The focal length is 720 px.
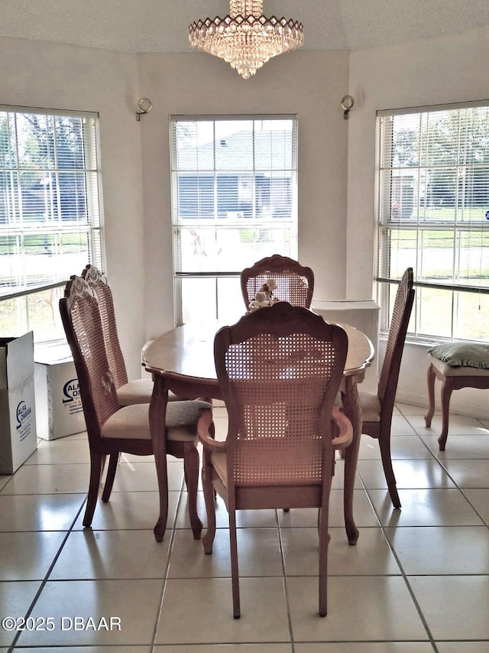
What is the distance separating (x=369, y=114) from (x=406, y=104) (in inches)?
10.8

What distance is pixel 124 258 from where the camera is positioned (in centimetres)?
512

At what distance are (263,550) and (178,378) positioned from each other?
82 cm

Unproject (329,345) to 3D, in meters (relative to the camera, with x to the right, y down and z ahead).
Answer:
(0.29, 0.06, 2.40)

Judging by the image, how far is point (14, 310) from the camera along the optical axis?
458 cm

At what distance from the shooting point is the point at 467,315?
482 cm

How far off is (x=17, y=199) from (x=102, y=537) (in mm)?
2391

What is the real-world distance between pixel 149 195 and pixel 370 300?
1743 millimetres

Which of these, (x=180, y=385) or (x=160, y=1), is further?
(x=160, y=1)

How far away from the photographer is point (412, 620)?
8.27 feet

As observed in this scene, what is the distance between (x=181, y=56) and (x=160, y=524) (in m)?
3.29

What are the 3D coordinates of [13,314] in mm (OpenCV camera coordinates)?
(-1475, -76, 4570)

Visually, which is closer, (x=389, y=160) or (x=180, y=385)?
(x=180, y=385)

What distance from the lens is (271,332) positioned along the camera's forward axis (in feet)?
7.75

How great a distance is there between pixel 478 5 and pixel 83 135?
2.66m

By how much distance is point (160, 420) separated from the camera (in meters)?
3.07

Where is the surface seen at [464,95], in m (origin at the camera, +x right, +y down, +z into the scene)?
(1.41, -1.47, 4.58)

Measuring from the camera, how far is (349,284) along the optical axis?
17.2ft

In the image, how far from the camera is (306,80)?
4992mm

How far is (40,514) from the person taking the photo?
3402 millimetres

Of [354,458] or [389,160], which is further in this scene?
[389,160]
